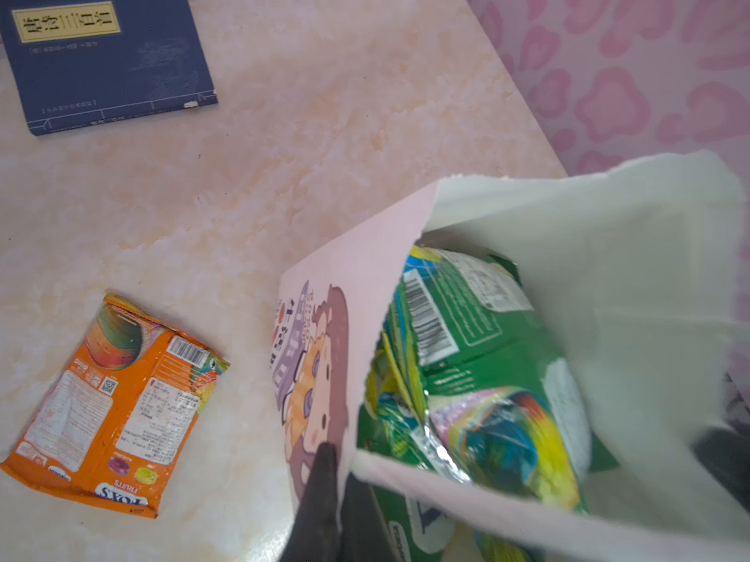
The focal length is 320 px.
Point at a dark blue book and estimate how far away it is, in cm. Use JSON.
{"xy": [107, 61], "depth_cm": 33.4}
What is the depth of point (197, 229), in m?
0.337
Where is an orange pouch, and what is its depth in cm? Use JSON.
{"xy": [98, 449], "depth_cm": 26.7}
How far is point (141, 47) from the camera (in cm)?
34.3
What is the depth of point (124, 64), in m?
0.338
